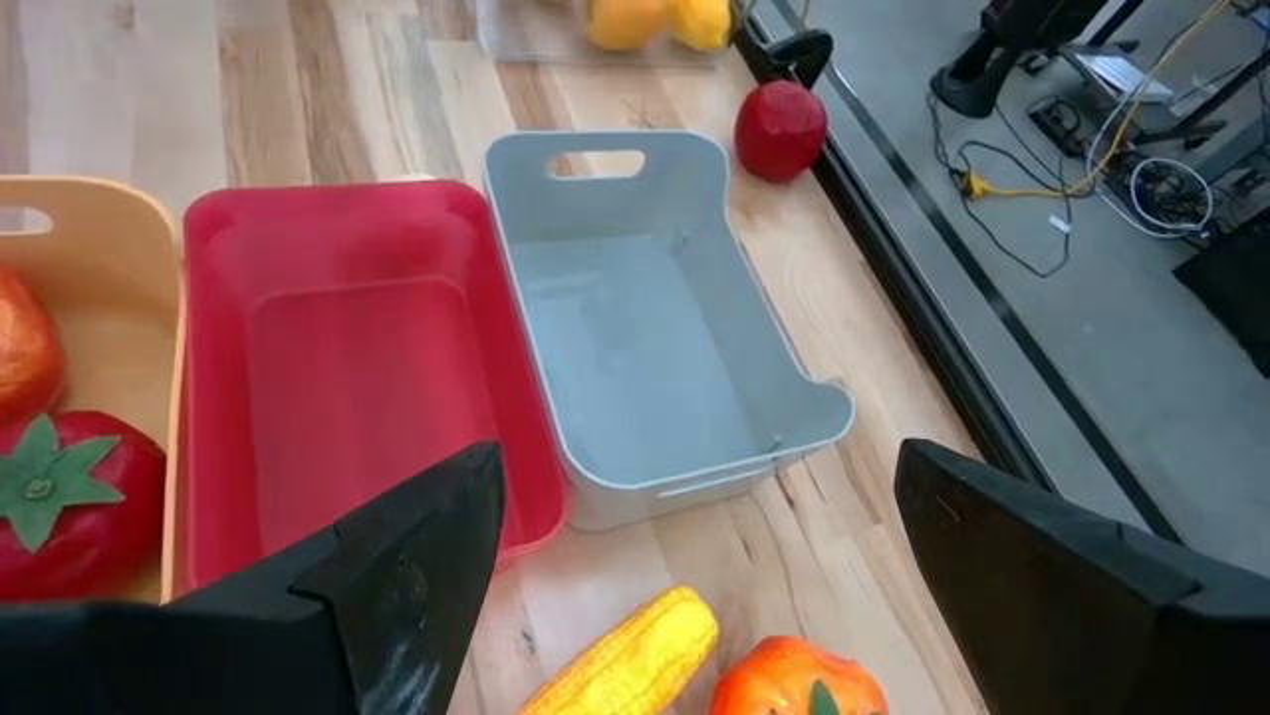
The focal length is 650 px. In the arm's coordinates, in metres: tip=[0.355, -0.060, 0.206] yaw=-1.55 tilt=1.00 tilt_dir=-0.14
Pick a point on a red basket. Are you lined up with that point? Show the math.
Red basket: at (364, 364)
Where the gripper would land if lowered straight down: (550, 673)
Offset right in the picture ~ -0.105 m
Offset up in the picture ~ 0.136 m
Picture right, in the arm's axes = (cos(yaw), sin(yaw)) = (cos(-1.55), sin(-1.55)) = (0.021, -1.000)
Picture up, in the arm's axes = (-sin(yaw), cos(yaw)) = (1.000, 0.021)
Move = offset right * picture right + offset up * picture up = -0.105 * (0.021, -1.000) + 0.136 * (1.000, 0.021) = (0.134, 0.108) m
Goal = tip + move = (0.355, -0.060) + (0.134, 0.108) = (0.489, 0.048) m
Length of the move = sqrt(0.134**2 + 0.108**2) = 0.172 m
Lined up (within 0.02 m)? 0.172 >= 0.02, so no
